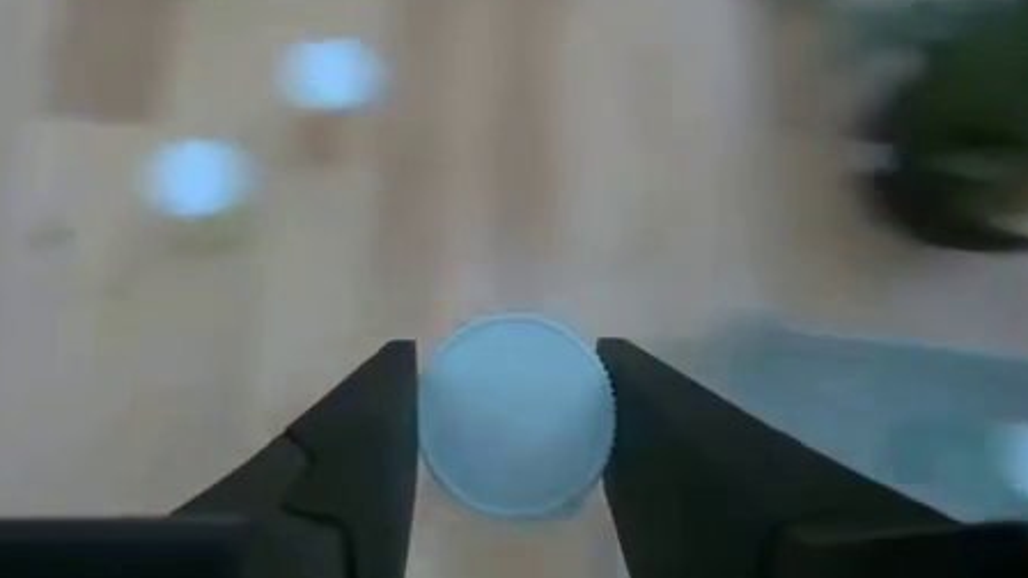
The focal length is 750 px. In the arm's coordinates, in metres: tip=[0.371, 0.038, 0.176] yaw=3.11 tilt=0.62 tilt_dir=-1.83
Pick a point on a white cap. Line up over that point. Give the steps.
White cap: pixel (196, 177)
Going straight down, the gripper lands at: (510, 367)
Gap right in the image ≈ -0.069 m
Gap up in the image ≈ 0.069 m
Image right, in the arm's axes = (cos(yaw), sin(yaw)) = (cos(3.11), sin(3.11)) = (-1.000, 0.032)
Image up, in the arm's axes = (-sin(yaw), cos(yaw)) = (-0.032, -1.000)
Move = gap right × image right + gap up × image up = -0.069 × (-1.000, 0.032) + 0.069 × (-0.032, -1.000) = (0.067, -0.071) m
Target = tip + move = (0.371, 0.038) + (0.067, -0.071) = (0.438, -0.033) m
Length of the move = √(0.067² + (-0.071)²) = 0.098 m
Lined up before moving (within 0.02 m)? 0.098 ≥ 0.02, so no
